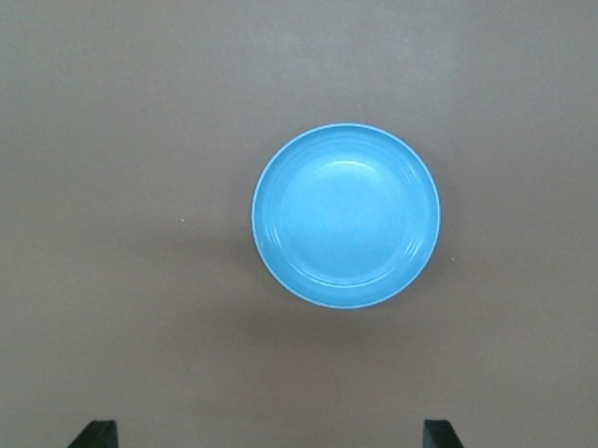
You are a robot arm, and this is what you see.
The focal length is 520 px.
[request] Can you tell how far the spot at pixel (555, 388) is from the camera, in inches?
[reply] Around 23.2 in.
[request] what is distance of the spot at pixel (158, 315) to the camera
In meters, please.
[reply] It's roughly 0.598 m from the lens.
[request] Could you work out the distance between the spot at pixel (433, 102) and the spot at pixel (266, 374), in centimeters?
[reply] Roughly 35.8 cm in a straight line.
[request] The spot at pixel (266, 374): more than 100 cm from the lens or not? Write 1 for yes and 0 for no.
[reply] 0
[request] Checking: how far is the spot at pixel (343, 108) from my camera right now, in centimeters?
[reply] 54.8 cm.
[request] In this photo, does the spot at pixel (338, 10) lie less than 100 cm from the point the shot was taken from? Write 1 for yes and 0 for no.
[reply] 1
